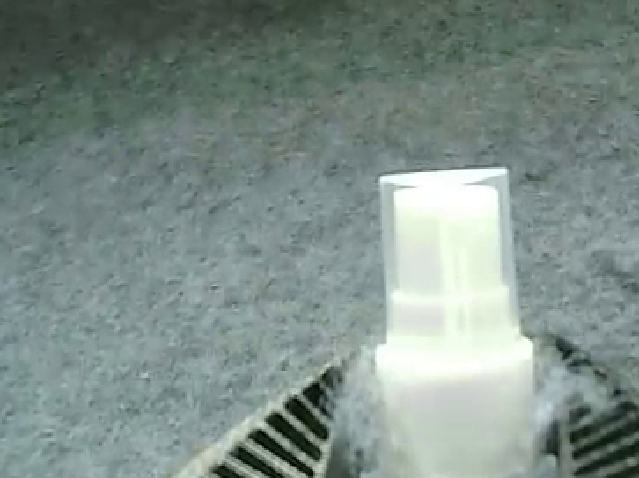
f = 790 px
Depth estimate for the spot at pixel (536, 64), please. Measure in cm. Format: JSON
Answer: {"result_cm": 31.9}
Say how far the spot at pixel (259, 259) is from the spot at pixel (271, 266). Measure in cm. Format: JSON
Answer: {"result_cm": 0.6}
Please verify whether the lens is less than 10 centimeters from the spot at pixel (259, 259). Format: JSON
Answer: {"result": false}
